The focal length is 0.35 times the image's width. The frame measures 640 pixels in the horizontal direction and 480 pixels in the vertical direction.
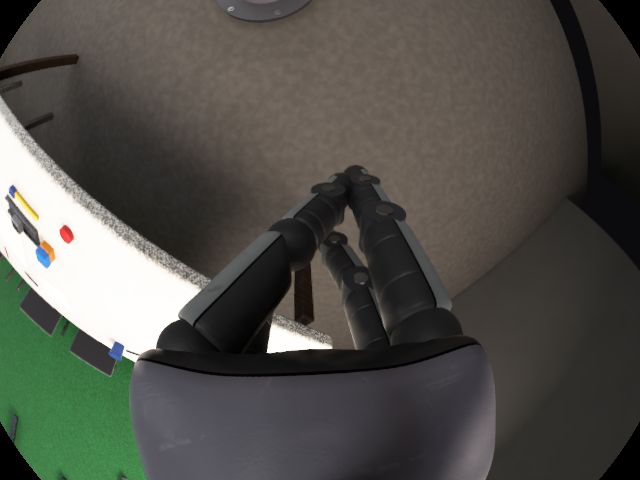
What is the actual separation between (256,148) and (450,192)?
1183 mm

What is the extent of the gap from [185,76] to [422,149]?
4.231ft

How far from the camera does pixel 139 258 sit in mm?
395

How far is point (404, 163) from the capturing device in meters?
1.108

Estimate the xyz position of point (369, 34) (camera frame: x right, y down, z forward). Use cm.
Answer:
(22.7, -94.1, 68.8)

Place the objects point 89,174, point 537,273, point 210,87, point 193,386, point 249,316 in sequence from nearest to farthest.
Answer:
point 193,386, point 249,316, point 210,87, point 89,174, point 537,273

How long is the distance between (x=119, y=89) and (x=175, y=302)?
1234 mm

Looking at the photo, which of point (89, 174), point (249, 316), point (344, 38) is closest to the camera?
point (249, 316)

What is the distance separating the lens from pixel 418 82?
83.3 cm

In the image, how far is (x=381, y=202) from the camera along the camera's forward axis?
8.7 centimetres

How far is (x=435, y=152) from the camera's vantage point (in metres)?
1.069

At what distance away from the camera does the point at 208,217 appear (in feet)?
3.997

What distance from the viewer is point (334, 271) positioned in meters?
0.115

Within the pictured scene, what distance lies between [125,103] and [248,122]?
778 millimetres

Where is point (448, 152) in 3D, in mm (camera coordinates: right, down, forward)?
(745, -507, 1068)

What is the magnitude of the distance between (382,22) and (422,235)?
4.336 ft

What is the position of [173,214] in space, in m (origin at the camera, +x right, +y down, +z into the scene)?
(-0.919, -0.160, 1.176)

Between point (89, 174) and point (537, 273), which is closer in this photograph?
point (89, 174)

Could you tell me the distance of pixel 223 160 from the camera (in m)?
1.024

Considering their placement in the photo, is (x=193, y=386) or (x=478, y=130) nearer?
(x=193, y=386)

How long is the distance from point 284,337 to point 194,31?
135.6 centimetres

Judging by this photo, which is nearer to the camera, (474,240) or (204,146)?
(204,146)

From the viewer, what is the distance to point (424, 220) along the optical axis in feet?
4.435
